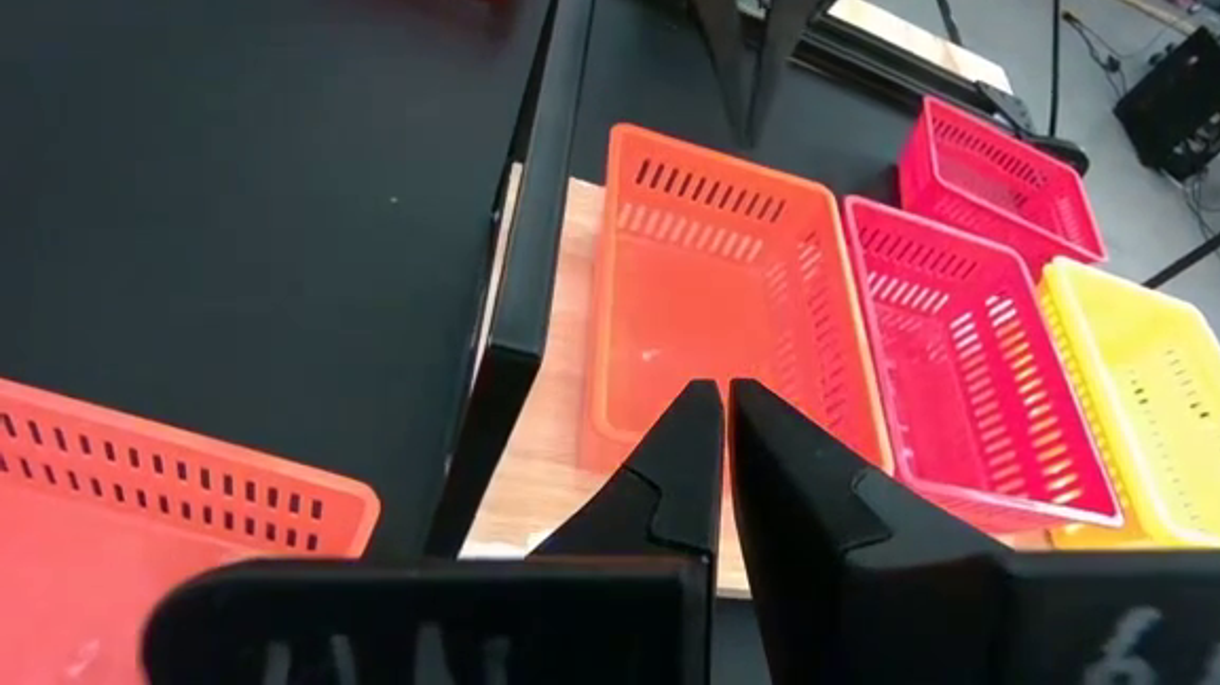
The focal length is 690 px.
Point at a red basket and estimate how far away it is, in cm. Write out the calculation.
Pixel: (994, 449)
Opposite edges: (910, 214), (1022, 531)
Apparent span = √((1022 - 910)² + (531 - 214)²) = 336 px
Real span ≈ 16.1 cm
Depth = focal length · real span / apparent span = 690 · 16.1 / 336 = 33.1 cm
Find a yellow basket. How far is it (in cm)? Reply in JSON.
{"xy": [1206, 480], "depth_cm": 36.0}
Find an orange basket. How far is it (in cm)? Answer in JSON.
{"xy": [142, 504], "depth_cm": 23.3}
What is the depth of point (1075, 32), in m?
3.99
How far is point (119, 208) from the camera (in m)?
0.30
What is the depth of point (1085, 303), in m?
0.40
